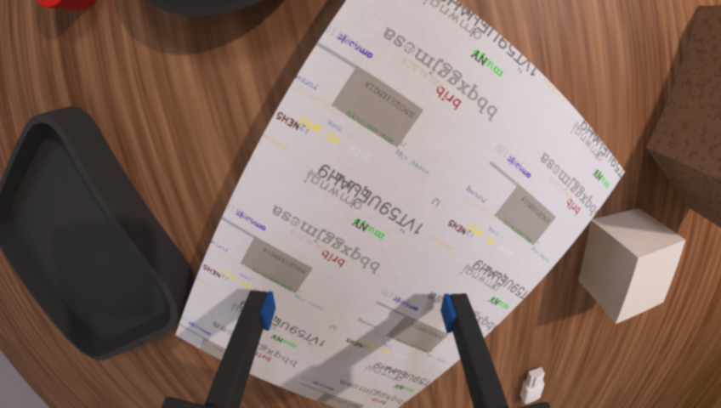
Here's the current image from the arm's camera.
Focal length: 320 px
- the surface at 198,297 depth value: 14 cm
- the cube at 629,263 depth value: 12 cm
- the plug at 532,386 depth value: 20 cm
